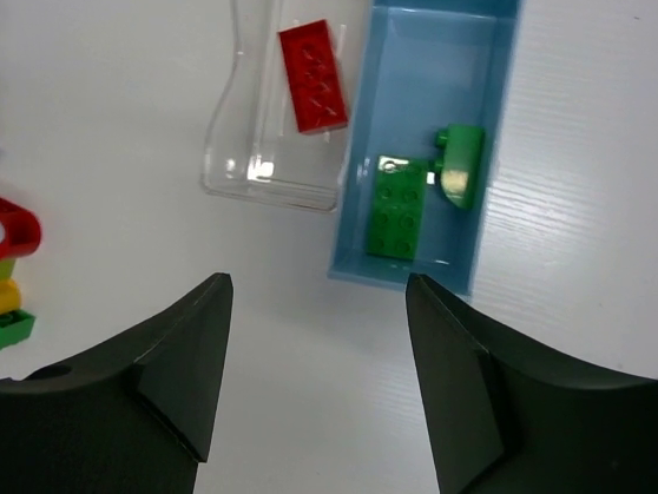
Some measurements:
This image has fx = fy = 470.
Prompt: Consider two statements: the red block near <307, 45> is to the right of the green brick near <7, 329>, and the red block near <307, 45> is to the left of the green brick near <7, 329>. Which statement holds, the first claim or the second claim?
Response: the first claim

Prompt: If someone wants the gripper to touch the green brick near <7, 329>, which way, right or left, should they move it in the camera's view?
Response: left

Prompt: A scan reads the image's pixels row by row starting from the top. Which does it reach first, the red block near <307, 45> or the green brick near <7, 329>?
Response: the red block

